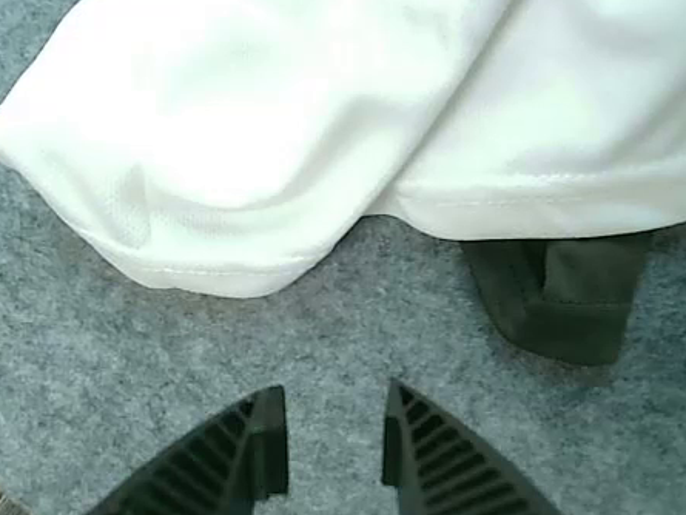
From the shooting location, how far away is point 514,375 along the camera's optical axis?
0.202 m

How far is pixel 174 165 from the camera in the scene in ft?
0.583

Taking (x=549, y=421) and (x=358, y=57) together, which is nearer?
(x=358, y=57)

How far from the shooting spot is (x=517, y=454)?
20.5 cm

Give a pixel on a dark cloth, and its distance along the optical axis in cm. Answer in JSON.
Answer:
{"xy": [558, 298], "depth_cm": 18.7}

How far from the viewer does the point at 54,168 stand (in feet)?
0.595

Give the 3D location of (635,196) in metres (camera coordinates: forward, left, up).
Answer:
(0.178, -0.073, 0.015)

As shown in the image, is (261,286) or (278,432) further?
(261,286)

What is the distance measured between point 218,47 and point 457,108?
61 mm

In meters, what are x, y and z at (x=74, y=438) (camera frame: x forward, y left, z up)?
(0.221, 0.087, -0.059)

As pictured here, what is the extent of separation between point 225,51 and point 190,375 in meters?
0.098

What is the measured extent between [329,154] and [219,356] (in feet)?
0.256

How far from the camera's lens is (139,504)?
96 mm

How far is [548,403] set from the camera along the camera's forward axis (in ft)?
0.662

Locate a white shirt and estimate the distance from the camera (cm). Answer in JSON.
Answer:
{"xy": [421, 56], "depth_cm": 15.7}

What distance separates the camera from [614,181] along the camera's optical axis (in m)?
0.175

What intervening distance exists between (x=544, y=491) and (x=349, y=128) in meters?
0.122

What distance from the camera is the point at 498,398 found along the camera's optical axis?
20.3cm

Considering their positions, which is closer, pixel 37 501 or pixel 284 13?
pixel 284 13
